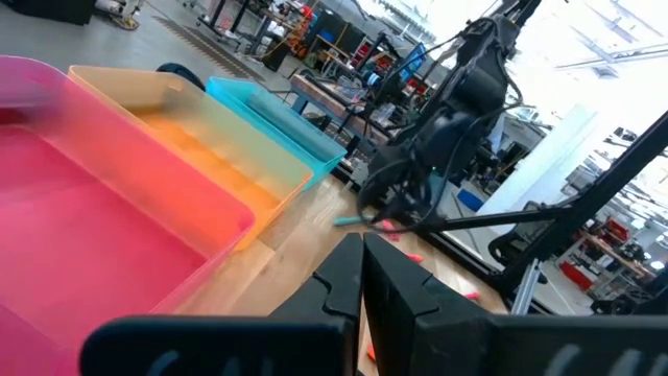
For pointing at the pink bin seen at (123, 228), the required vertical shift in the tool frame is down.
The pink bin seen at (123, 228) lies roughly 27 cm from the fingertips.
